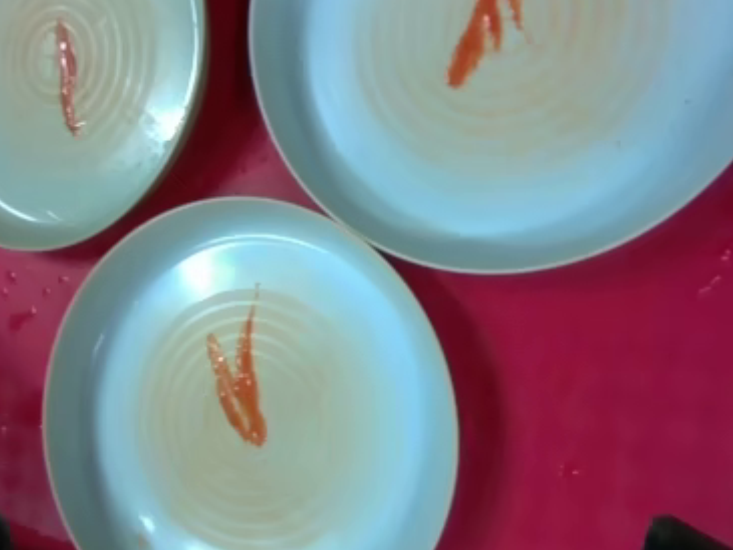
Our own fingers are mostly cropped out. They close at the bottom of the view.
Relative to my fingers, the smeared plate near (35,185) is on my left.
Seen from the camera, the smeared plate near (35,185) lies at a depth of 31.7 cm.
